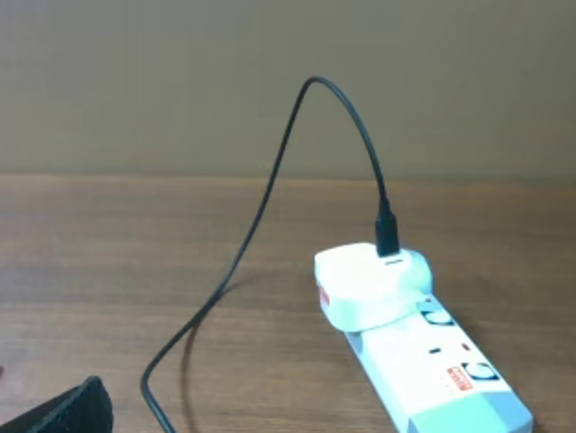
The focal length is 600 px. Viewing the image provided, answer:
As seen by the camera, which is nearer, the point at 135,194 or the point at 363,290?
the point at 363,290

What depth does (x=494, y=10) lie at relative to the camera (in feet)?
1.767

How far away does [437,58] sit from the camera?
572 millimetres

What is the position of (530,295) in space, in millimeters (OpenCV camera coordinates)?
(181, 60, 424)

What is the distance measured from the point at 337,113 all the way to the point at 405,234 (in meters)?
0.164

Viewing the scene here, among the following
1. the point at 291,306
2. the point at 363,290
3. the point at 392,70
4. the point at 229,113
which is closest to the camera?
the point at 363,290

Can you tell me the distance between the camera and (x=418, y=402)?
1.025 feet

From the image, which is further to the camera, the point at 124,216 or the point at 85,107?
the point at 85,107

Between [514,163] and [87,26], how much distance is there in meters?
0.454

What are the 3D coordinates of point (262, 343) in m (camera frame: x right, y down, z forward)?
(-0.015, 0.084, 0.410)

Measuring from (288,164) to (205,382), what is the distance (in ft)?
1.051

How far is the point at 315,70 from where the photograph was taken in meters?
0.602

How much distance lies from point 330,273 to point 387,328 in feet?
0.163

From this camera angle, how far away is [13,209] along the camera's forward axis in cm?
63.3

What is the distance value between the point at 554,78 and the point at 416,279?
31.8 centimetres

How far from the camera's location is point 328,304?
37.3 cm

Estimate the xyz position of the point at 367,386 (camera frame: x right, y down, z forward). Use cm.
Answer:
(4.9, 10.3, 36.3)

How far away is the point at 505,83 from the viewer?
0.569 metres

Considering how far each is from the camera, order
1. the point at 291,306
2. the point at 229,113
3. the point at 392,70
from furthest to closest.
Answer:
the point at 229,113, the point at 392,70, the point at 291,306

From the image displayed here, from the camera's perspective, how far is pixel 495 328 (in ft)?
1.299

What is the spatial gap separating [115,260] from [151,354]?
13.9cm

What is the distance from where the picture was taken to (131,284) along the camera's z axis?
1.606 feet

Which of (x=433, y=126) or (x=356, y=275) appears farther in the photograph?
(x=433, y=126)
